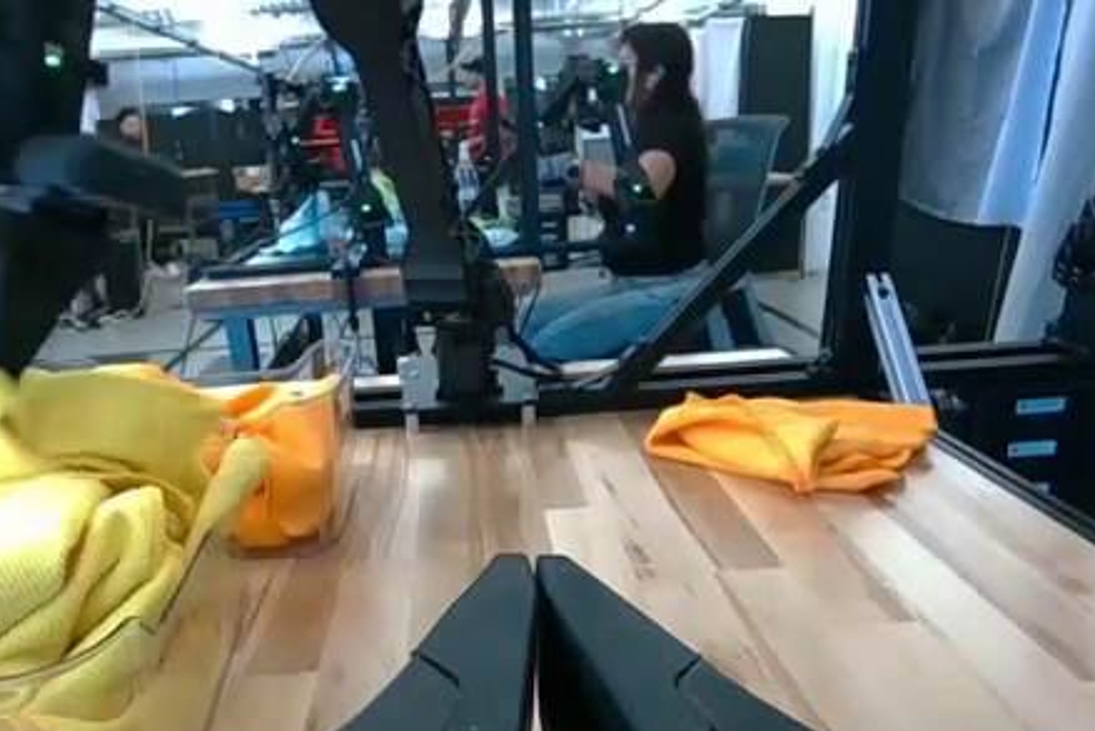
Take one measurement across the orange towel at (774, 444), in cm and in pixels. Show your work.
Actual span ≈ 19.3 cm
Endpoints: (647, 439), (921, 451)
Apparent span = √((921 − 647)² + (451 − 439)²) = 274 px
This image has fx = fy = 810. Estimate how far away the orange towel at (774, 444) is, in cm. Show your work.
Distance from the camera = focal length × actual span / apparent span = 810 × 19.3 / 274 = 57.1 cm
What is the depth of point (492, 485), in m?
0.611
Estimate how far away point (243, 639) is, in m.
0.440
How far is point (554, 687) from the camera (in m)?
0.086
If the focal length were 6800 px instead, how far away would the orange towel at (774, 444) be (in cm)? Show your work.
Distance from the camera = focal length × actual span / apparent span = 6800 × 19.3 / 274 = 479.0 cm
